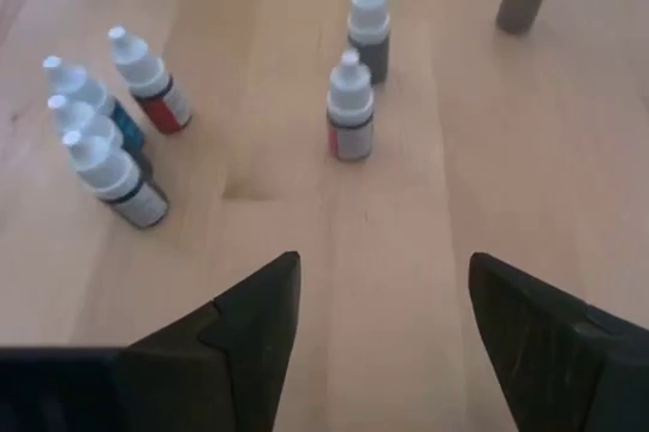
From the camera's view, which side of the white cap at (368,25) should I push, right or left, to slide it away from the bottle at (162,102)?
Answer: left
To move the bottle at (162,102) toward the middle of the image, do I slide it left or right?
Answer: right
